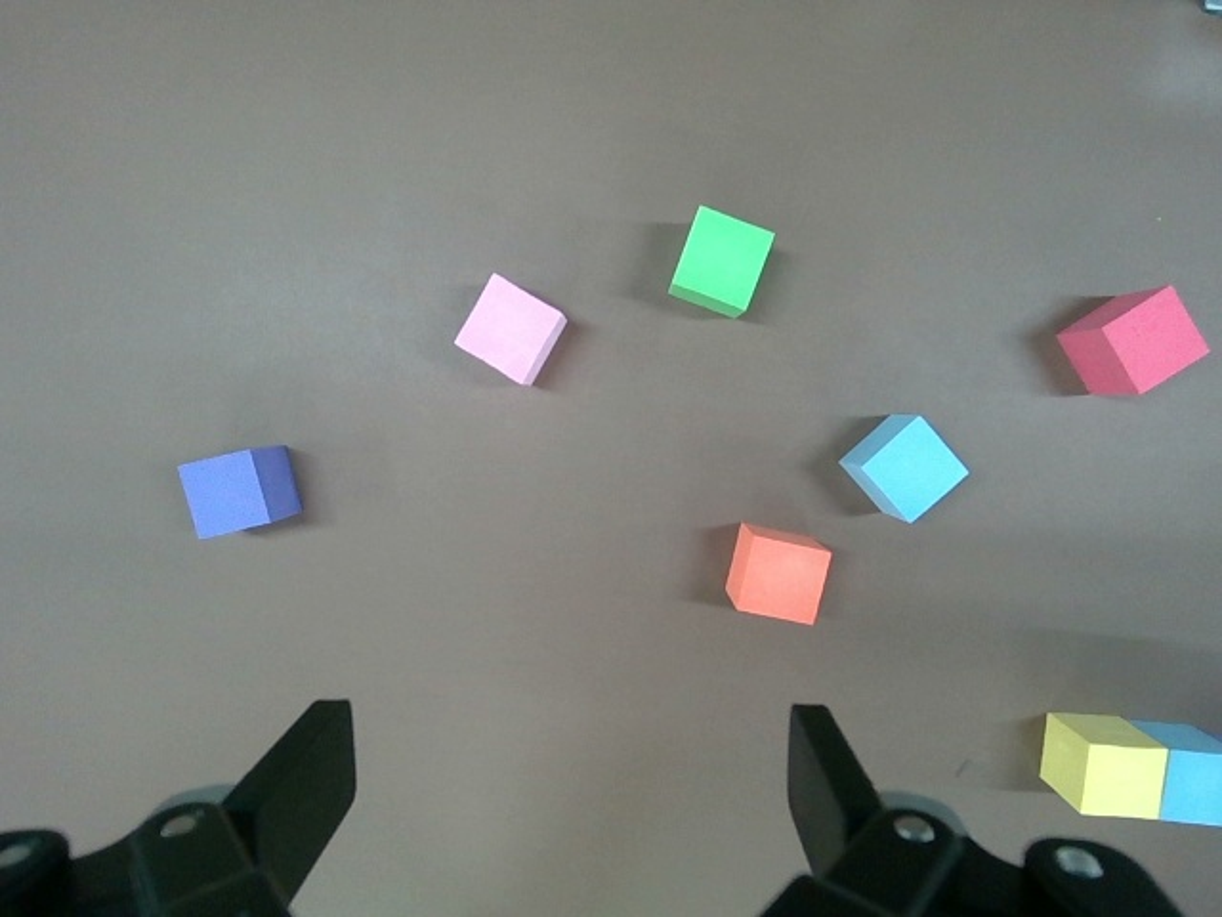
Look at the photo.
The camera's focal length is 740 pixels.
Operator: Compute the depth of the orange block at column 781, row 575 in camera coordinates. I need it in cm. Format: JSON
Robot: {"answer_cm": 57.4}
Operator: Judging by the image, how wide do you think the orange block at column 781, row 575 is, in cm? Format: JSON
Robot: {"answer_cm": 7.7}
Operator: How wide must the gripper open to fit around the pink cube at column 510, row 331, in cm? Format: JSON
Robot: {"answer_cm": 6.7}
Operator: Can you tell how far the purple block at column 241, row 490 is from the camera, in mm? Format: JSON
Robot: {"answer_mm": 576}
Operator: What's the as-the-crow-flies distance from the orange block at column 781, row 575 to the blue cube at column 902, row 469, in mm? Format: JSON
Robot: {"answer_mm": 123}
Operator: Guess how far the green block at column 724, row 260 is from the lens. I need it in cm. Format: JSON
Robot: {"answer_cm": 55.3}
